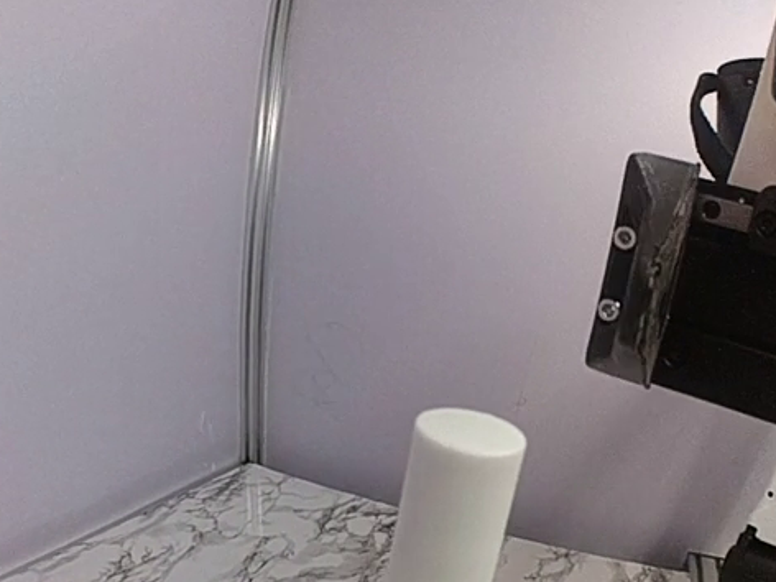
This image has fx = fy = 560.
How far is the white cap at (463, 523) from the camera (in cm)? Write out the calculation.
Actual size ~ 1.5 cm
Edge pixels: (399, 511), (504, 532)
Size in the image = sqrt((504 - 399)**2 + (532 - 511)**2) = 107 px
Distance = focal length * actual size / size in the image = 560 * 1.5 / 107 = 7.9 cm
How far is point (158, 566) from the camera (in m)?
0.57
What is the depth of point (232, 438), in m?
0.90
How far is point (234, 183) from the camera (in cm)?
80.4
